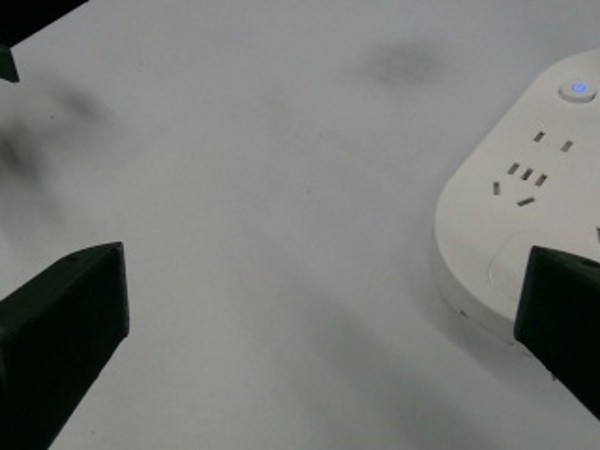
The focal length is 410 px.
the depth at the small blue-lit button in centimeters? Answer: approximately 21.0 cm
